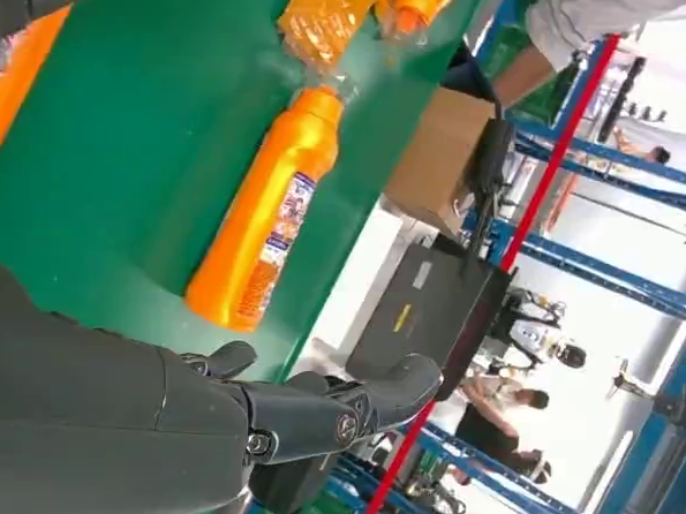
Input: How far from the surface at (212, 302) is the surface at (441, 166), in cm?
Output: 50.1
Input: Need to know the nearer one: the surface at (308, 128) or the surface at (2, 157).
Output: surface at (2, 157)
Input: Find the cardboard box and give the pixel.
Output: (435, 151)
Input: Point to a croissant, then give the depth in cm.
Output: croissant not visible
